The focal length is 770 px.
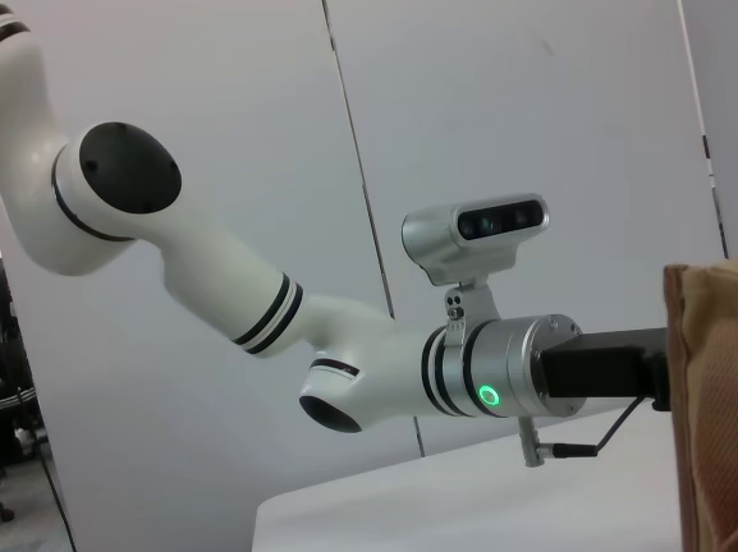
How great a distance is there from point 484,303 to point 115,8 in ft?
1.806

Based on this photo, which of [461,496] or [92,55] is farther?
[92,55]

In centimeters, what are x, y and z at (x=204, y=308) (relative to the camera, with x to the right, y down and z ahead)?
(-11.4, 2.3, 54.0)

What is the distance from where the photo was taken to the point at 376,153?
2.826ft

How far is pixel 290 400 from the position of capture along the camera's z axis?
2.853 ft

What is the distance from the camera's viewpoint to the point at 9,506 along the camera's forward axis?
4193mm

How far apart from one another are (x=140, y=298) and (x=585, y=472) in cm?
49.3

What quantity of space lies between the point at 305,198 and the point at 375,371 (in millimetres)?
350

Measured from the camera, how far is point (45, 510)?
3970mm

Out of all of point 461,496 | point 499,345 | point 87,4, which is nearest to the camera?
point 499,345

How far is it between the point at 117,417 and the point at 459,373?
0.496m

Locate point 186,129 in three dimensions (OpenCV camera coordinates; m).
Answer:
(-0.195, -0.157, 0.839)

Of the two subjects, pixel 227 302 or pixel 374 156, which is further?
pixel 374 156

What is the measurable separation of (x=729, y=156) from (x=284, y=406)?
57.7 centimetres

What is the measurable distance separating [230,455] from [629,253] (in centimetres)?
51.2

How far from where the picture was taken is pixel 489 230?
48.3 centimetres

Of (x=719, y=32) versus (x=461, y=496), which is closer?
(x=461, y=496)

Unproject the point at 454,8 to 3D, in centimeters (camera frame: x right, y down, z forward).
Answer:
(9.5, -29.6, 86.2)

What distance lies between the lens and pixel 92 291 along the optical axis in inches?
33.16

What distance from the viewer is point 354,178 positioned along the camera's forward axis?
86.1cm

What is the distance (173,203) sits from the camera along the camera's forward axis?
0.510m

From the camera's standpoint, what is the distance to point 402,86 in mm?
860

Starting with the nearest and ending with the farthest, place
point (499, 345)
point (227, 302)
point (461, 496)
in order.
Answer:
point (499, 345), point (227, 302), point (461, 496)
